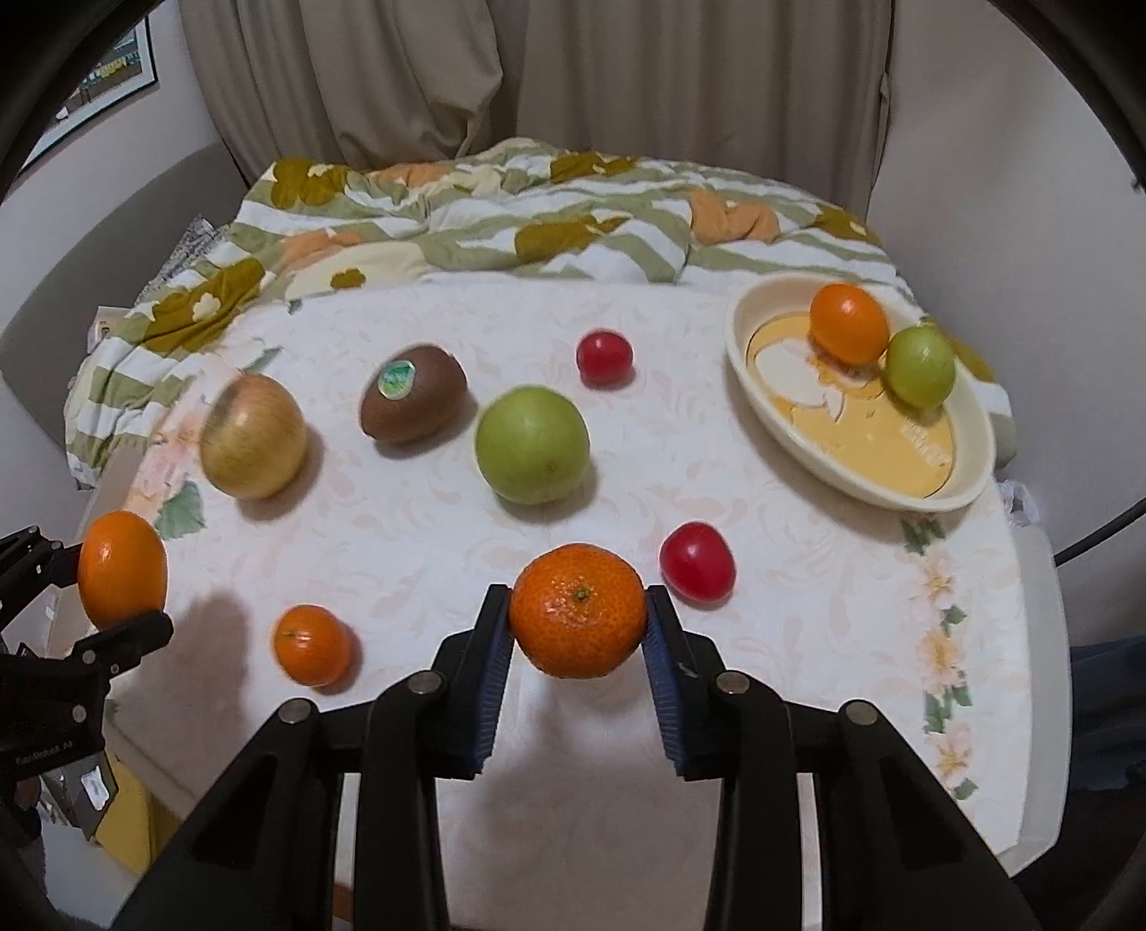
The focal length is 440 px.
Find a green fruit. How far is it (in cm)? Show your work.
Location: (531, 444)
Opposite edges: (532, 386), (532, 504)
Size in the image = 504 - 386 = 118 px
Physical size ≈ 5.1 cm
Depth = focal length × physical size / size in the image = 440 × 5.1 / 118 = 19.0 cm
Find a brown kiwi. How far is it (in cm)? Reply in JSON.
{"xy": [423, 379], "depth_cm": 20.9}
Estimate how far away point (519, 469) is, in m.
0.180
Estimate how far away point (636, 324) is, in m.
0.282
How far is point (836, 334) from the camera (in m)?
0.231
